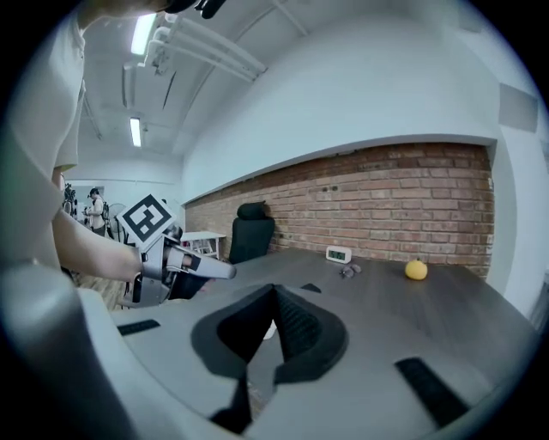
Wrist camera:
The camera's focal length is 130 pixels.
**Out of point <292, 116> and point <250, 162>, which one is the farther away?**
point <250, 162>

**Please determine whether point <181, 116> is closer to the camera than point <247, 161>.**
no

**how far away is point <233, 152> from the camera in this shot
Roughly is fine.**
1379 millimeters

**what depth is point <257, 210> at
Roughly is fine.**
1112 millimeters

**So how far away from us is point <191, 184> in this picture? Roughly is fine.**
2568 millimeters

